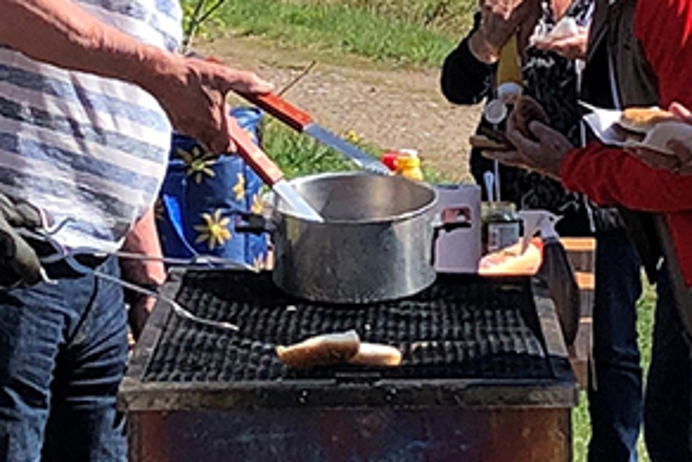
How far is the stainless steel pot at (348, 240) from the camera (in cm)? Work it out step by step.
Edge pixels: (270, 238), (435, 238)
Real size ≈ 28.3 cm
Apparent size = 435 - 270 = 165 px
Focal length ≈ 2140 px
Distance from the camera = focal length * real size / apparent size = 2140 * 28.3 / 165 = 367.0 cm
